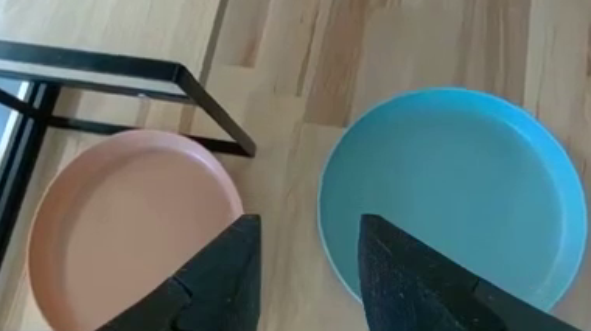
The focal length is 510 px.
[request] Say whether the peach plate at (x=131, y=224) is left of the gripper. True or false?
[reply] true
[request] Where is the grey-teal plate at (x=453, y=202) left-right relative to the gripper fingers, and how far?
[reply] 127 millimeters to the right
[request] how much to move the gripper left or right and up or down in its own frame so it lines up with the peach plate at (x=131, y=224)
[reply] 129 millimeters to the left, 149 millimeters down
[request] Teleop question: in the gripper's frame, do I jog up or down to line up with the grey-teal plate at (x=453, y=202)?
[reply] down
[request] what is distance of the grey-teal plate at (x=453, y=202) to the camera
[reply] 381 millimeters
